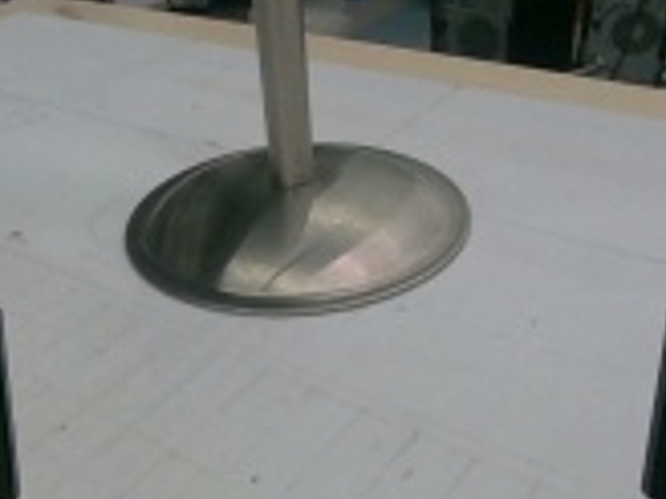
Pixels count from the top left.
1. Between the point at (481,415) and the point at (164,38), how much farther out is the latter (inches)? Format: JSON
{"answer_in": 14}
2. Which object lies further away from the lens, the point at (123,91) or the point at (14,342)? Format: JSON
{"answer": "point at (123,91)"}
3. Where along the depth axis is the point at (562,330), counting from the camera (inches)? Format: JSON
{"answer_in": 12}
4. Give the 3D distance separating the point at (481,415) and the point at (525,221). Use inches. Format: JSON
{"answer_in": 5}
